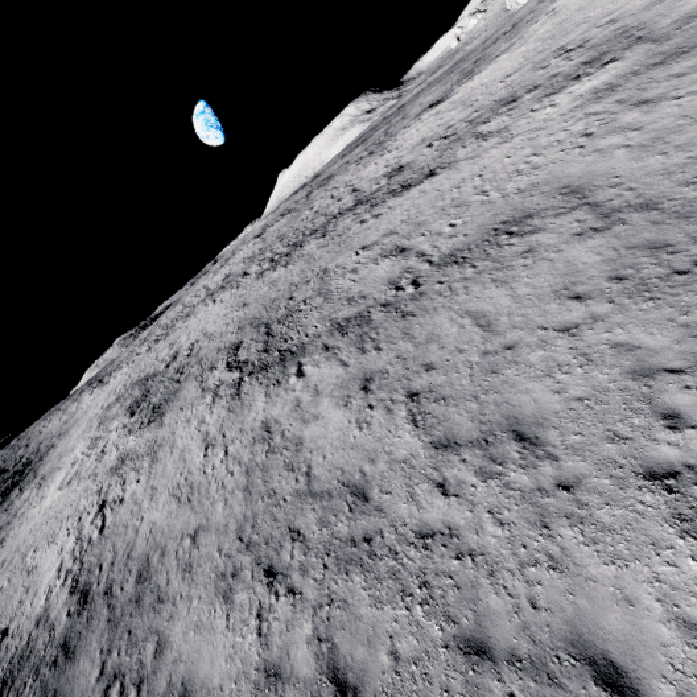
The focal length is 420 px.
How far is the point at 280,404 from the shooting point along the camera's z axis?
16.0 meters

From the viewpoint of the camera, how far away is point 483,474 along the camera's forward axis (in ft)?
28.6

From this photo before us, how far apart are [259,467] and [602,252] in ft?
38.4

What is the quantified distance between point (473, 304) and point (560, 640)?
907 cm

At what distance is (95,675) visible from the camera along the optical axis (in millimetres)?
10923

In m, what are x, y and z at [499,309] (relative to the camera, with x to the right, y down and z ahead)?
(4.26, -1.09, 12.25)

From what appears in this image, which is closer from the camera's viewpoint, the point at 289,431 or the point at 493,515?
the point at 493,515

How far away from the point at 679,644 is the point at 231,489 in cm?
1165

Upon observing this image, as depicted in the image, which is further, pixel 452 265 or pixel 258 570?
pixel 452 265

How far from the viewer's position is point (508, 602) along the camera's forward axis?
677 cm

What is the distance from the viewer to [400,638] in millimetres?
7263

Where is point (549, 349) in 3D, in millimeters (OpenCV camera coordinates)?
(4680, 32, 10105)

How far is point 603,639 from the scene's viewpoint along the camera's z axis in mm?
5816

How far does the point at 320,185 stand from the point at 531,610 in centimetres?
6132

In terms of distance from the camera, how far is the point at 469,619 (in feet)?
22.6

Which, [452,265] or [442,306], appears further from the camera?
[452,265]

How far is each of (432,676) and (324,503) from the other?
15.6 ft

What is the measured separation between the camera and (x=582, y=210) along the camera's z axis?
13201mm

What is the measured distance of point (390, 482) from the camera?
9.99 metres

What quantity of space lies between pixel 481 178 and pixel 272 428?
1444cm

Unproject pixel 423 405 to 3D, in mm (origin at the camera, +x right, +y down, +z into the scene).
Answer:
(1951, 1536, 11241)

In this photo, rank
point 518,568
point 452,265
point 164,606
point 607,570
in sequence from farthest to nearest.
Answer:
point 452,265 → point 164,606 → point 518,568 → point 607,570

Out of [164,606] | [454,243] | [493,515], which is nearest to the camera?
[493,515]
